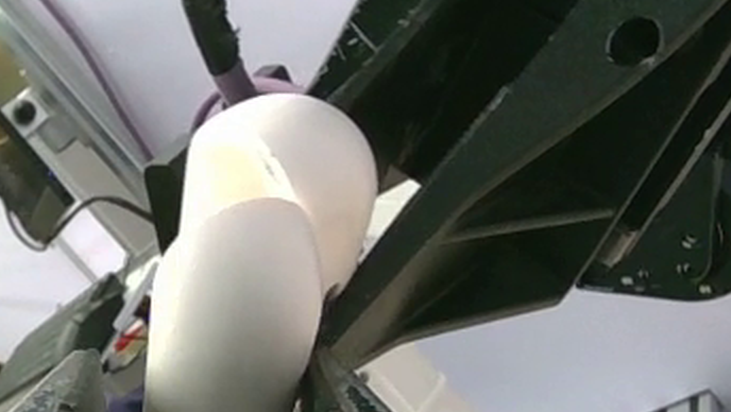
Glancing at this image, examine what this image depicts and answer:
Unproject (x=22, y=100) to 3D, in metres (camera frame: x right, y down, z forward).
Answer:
(-0.332, -0.102, 0.855)

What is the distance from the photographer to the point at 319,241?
0.453ft

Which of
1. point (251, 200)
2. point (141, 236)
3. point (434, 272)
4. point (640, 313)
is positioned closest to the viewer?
point (251, 200)

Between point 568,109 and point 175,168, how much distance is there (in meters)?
0.30

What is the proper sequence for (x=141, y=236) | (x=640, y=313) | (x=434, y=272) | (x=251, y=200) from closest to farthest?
(x=251, y=200), (x=434, y=272), (x=640, y=313), (x=141, y=236)

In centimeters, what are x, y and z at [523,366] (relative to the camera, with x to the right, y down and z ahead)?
(14.1, 14.8, 86.9)

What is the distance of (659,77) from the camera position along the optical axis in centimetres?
18.2

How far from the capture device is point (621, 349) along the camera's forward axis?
834 millimetres

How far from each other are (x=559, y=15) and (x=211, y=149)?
8.8cm

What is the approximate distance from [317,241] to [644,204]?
0.317ft

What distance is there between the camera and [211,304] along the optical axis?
0.13 m

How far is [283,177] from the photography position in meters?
0.13

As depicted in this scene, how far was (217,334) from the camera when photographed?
129mm

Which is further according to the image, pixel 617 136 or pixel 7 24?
pixel 7 24

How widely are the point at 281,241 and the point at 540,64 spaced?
0.201ft

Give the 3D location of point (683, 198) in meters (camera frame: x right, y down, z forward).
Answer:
(0.089, -0.002, 0.278)

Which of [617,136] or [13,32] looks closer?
[617,136]

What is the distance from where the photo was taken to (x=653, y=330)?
0.82m

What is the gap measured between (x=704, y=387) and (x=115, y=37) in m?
0.61

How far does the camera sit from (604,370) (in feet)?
2.78

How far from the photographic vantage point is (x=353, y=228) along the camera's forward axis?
14.6cm

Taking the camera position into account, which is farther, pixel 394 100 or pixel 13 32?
pixel 13 32

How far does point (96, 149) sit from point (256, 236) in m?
0.79
